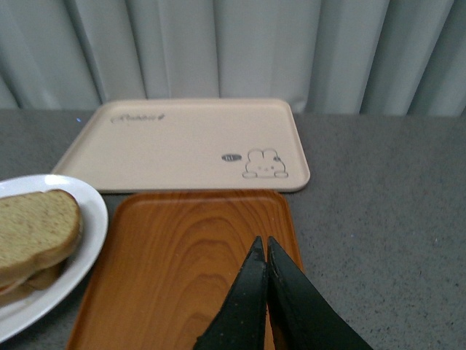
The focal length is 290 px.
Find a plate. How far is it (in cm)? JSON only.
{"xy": [18, 315], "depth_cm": 25.3}
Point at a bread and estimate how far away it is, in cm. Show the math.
Pixel: (39, 222)
Edge pixels: (40, 192), (40, 288)
Apparent size = 288 − 192 = 96 px
Actual size ≈ 10.3 cm
Distance from the camera = focal length × actual size ÷ apparent size = 290 × 10.3 ÷ 96 = 31.1 cm
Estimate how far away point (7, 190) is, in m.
0.374
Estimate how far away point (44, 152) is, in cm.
49.3
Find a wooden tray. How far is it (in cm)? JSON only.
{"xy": [175, 248], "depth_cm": 33.4}
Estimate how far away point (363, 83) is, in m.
0.554
